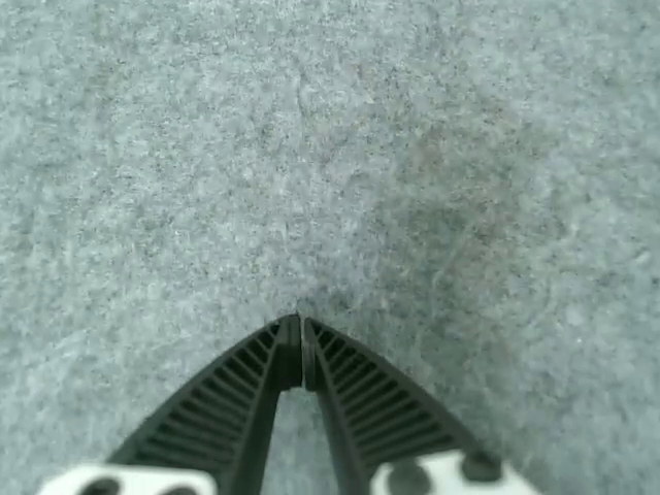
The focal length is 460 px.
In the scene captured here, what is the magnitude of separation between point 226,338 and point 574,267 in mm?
124

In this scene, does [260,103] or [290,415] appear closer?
[290,415]

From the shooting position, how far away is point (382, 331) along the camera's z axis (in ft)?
0.514

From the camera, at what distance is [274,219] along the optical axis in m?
0.166

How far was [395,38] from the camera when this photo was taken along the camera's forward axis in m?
0.190

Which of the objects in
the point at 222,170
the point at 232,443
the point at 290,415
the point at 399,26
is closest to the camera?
the point at 232,443

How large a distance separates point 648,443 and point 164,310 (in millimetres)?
164

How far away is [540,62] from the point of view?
19.1cm

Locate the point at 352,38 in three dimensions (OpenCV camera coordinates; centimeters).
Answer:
(1.0, -8.5, 18.9)

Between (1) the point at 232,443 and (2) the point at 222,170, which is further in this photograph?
(2) the point at 222,170

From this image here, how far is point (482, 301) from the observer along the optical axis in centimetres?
16.1

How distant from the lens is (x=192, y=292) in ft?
0.514

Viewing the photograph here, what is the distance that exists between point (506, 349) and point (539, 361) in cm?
1.2

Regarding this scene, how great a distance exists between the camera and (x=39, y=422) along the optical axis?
0.467 ft

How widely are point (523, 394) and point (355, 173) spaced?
3.73 inches

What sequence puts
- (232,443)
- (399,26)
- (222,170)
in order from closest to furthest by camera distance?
(232,443), (222,170), (399,26)

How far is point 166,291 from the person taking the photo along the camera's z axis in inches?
6.15

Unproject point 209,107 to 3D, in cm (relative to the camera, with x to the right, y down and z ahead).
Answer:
(-4.5, -5.3, 17.6)

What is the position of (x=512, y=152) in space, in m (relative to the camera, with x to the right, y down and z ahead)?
(0.070, -0.037, 0.178)

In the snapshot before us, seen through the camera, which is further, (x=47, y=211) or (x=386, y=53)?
(x=386, y=53)

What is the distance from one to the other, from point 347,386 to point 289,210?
0.080 meters

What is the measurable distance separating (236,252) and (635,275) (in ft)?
0.466

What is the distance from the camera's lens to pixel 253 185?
169 mm
